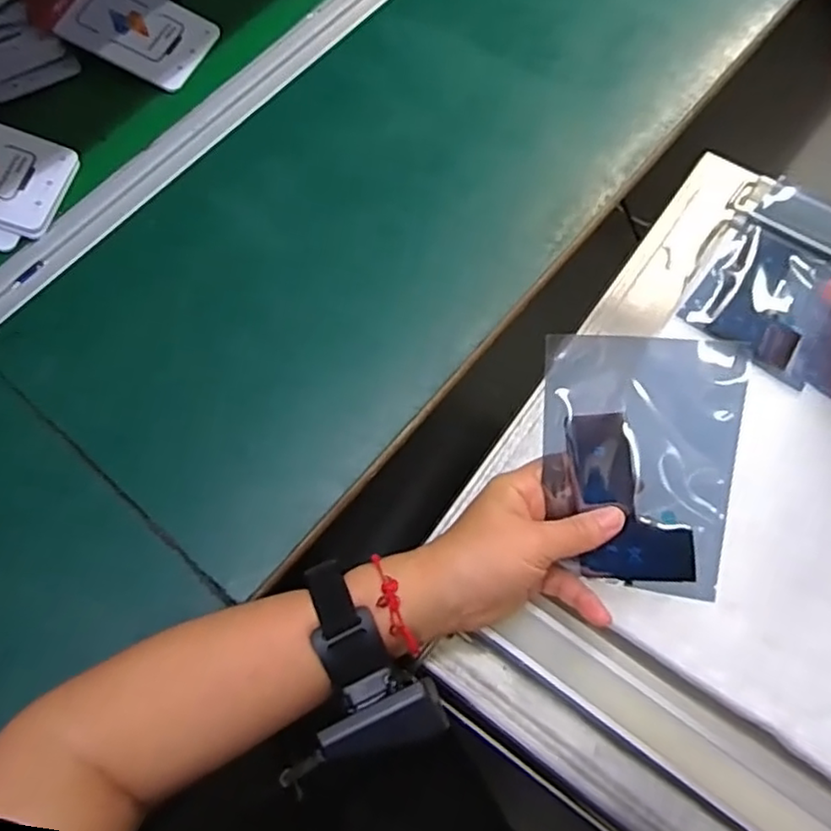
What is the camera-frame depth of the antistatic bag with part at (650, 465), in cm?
35.3
